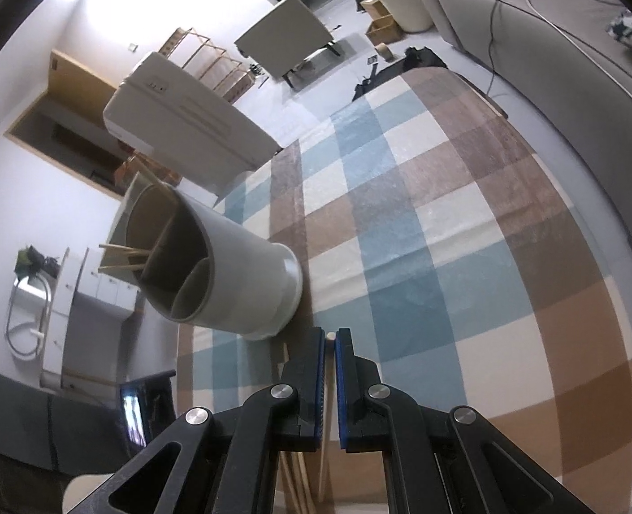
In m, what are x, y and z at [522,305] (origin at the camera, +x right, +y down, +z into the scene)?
(0.145, 0.033, 0.154)

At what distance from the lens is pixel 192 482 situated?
0.145 ft

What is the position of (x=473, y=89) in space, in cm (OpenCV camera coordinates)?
(18.3, -20.2, 24.4)

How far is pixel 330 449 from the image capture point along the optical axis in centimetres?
20.2

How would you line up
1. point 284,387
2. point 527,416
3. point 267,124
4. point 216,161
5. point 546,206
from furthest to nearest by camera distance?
1. point 267,124
2. point 216,161
3. point 546,206
4. point 527,416
5. point 284,387

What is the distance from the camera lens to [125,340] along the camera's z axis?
1.810m

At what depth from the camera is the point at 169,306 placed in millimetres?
242

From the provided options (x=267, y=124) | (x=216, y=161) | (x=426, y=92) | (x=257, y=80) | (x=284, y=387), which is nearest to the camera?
(x=284, y=387)

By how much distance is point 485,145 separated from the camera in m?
0.214

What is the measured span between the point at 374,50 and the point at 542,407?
1517mm

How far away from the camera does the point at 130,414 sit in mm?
167

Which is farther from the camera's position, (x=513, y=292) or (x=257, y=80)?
(x=257, y=80)

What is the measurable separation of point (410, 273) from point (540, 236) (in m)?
0.115

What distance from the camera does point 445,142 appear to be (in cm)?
24.5

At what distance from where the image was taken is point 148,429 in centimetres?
14.7

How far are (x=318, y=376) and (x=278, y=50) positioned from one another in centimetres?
167.2

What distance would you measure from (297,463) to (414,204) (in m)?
0.274

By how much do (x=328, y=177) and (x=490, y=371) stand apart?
0.279 m

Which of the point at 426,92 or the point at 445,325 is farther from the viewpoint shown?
the point at 426,92

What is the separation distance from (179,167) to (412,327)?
106.1 centimetres

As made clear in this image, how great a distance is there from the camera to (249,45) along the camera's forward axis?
1.161 m

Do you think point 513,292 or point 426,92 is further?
point 426,92

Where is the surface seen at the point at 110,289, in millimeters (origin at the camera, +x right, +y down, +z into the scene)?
(-1426, 210, 1509)
